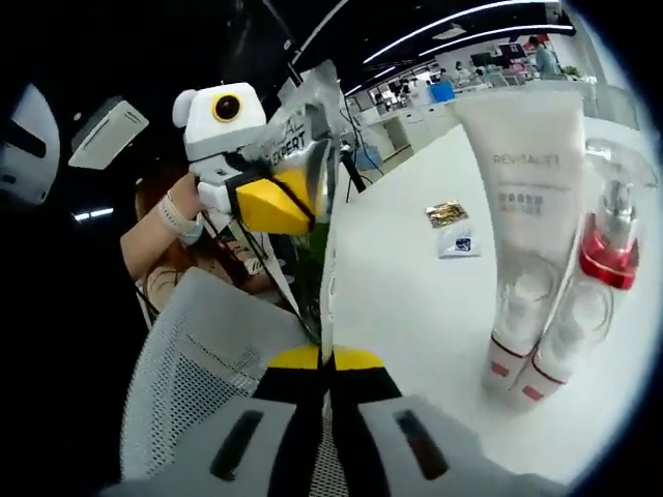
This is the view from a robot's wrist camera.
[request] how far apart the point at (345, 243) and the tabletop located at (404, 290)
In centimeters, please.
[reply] ~18.9 centimetres
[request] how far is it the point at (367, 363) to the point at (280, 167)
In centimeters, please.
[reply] ~11.2 centimetres
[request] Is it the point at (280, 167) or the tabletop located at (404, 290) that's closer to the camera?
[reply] the point at (280, 167)
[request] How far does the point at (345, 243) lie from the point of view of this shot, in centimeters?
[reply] ~42.0 centimetres
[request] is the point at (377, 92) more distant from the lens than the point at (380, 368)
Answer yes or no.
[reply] yes
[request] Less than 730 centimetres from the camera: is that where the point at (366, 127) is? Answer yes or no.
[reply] yes
